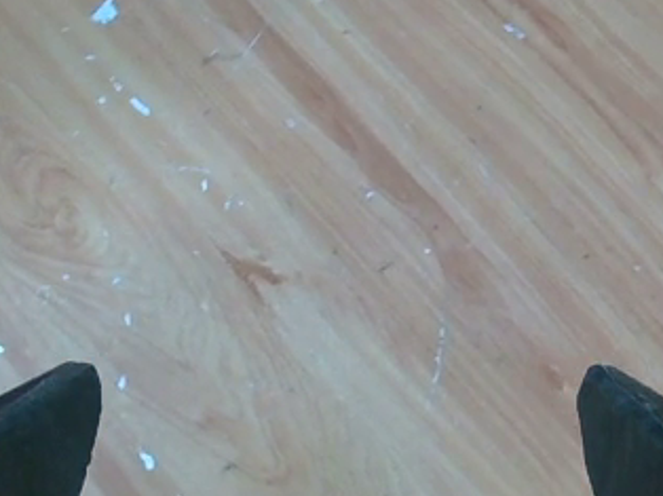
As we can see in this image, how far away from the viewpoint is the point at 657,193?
319mm

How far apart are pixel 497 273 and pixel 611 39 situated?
0.121m

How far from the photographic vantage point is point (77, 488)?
0.469 ft

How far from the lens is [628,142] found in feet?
1.067

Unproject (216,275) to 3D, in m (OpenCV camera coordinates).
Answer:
(-0.039, 0.010, 0.283)

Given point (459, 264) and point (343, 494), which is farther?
point (459, 264)

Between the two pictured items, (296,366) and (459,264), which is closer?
(296,366)

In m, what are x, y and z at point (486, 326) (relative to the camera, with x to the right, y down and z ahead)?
(0.055, 0.028, 0.290)

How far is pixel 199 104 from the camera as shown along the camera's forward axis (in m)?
0.305

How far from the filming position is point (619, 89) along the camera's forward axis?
0.334 m

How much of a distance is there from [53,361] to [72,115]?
8.9 cm

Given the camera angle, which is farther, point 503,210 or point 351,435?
point 503,210

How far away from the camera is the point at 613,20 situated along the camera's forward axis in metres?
0.345

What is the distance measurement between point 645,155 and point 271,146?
0.488 ft

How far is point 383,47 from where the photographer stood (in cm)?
32.5

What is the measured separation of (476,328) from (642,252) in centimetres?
7.6

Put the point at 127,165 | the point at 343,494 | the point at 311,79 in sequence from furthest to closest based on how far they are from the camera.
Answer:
the point at 311,79, the point at 127,165, the point at 343,494

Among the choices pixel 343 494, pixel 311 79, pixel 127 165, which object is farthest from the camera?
pixel 311 79

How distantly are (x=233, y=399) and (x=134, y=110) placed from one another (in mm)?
111

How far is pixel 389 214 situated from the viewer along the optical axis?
11.81 inches

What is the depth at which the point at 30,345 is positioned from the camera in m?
0.267

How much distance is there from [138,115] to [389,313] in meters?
0.115

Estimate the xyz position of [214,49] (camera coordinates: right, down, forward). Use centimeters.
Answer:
(-4.4, -7.4, 31.4)
